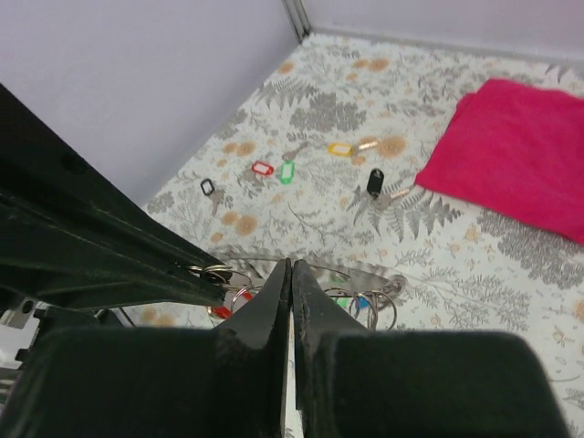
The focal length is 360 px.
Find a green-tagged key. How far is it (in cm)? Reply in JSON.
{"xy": [286, 173], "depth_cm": 61.6}
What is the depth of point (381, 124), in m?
0.598
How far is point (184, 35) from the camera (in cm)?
70.1
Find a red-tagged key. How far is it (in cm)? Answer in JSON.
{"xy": [260, 168], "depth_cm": 64.8}
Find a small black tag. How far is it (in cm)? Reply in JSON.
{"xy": [376, 178], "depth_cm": 53.2}
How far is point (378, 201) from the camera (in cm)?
52.0
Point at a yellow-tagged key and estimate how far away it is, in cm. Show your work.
Location: (341, 150)
Edges: (328, 150), (353, 150)
Span in the image = 353 - 328 = 25 px
Actual span ≈ 4.4 cm
Distance = focal length * actual span / span in the image = 360 * 4.4 / 25 = 63.4 cm
